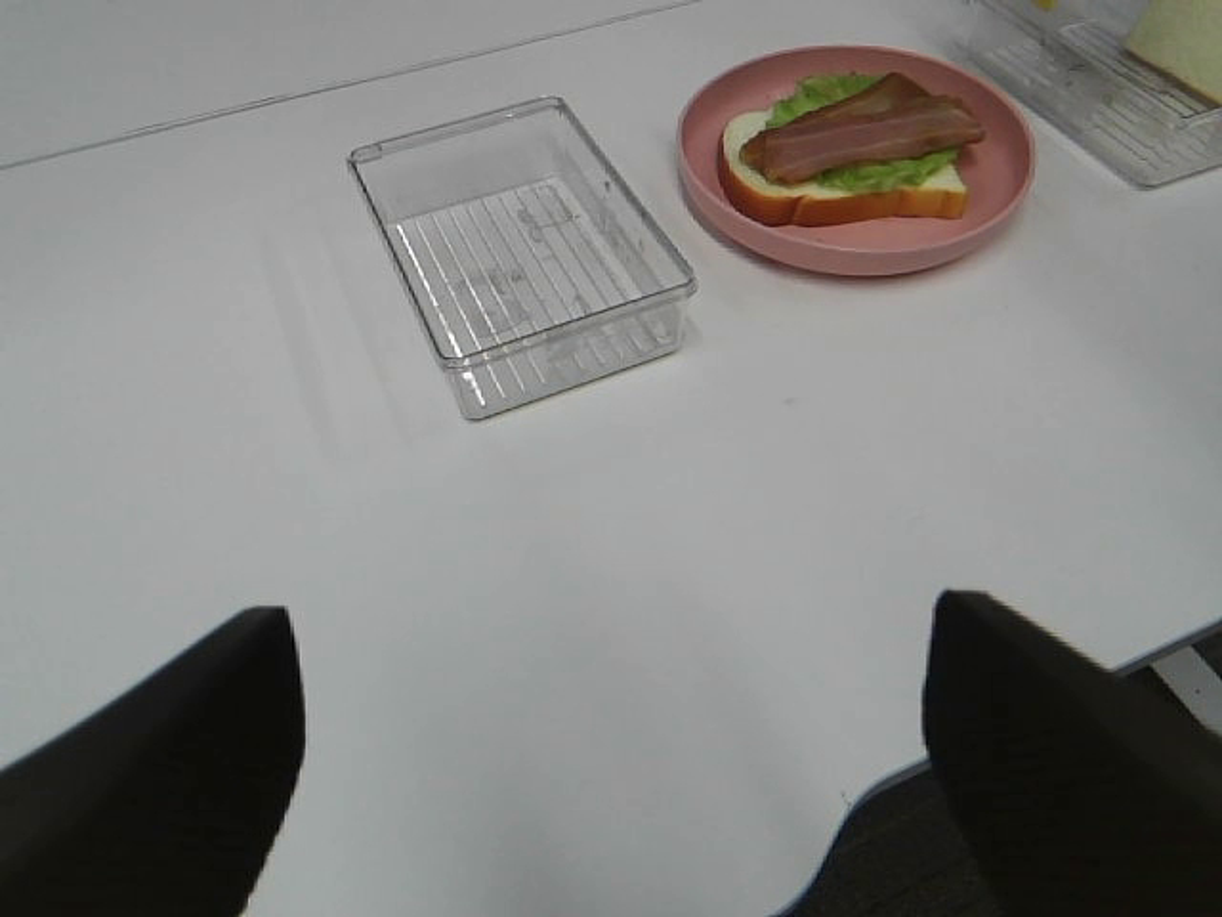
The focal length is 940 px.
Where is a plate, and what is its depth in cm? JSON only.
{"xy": [999, 163], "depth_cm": 56.3}
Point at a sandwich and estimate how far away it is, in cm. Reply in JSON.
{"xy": [860, 148], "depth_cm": 54.7}
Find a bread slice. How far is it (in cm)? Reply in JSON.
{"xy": [774, 205], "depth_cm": 54.6}
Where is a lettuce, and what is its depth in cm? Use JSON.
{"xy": [816, 90], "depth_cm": 59.8}
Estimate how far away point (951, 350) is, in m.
0.490
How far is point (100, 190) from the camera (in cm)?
60.2
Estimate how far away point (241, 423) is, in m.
0.472
